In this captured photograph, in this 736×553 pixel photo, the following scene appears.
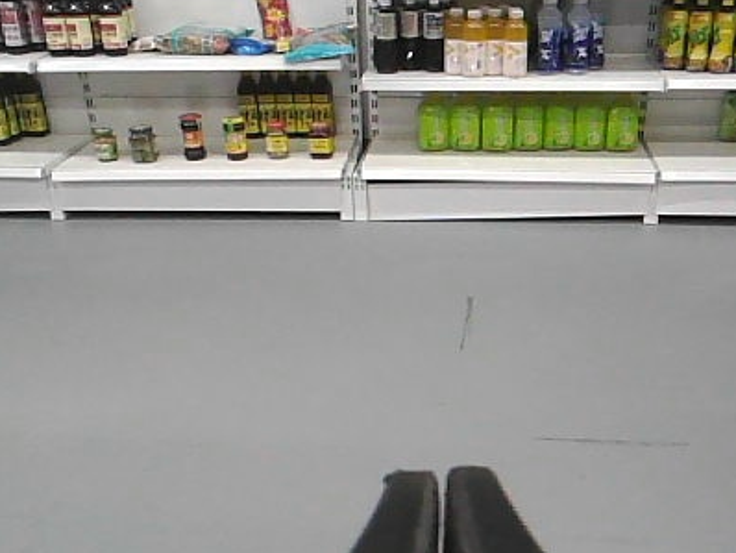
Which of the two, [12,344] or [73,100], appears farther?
[73,100]

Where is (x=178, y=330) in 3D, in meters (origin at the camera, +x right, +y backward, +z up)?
(-0.456, -2.247, -0.131)

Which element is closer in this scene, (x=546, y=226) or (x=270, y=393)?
(x=270, y=393)

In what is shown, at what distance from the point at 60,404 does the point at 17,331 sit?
0.394 m

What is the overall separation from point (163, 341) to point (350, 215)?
0.857m

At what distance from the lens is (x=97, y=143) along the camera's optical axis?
295.5 centimetres

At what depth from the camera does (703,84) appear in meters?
2.625

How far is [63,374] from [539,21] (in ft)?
5.370

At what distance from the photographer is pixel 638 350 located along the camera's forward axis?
2.053 meters

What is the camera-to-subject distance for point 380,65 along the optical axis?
281.8cm

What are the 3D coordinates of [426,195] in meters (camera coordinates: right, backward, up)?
(0.176, -2.795, 0.248)

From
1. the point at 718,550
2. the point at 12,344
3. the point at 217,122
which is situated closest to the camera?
the point at 718,550

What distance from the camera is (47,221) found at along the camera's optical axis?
115.92 inches

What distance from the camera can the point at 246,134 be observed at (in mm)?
2966

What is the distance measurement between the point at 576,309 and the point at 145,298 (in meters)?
1.104

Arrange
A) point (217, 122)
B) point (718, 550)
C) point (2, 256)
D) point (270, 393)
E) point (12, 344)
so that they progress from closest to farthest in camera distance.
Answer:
1. point (718, 550)
2. point (270, 393)
3. point (12, 344)
4. point (2, 256)
5. point (217, 122)

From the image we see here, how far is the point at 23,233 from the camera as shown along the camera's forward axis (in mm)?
2856

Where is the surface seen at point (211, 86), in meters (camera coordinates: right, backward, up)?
(-0.512, -3.096, 0.626)

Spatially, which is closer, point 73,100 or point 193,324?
point 193,324

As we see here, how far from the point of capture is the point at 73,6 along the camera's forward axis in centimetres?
281.2

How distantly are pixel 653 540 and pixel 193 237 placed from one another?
68.69 inches

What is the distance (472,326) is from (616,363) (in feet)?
1.187

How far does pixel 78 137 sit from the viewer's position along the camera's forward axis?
10.483ft
